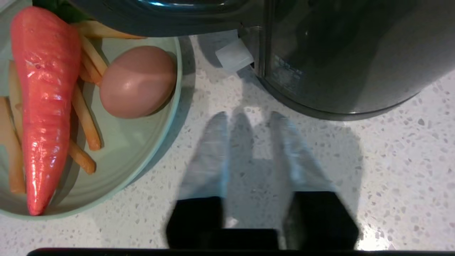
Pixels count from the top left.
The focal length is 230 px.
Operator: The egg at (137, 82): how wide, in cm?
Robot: ~5.4 centimeters
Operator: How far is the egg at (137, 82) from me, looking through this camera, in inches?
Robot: ~6.3 inches
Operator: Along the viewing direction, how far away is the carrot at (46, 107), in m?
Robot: ~0.167 meters
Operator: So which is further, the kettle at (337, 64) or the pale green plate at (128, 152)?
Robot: the pale green plate
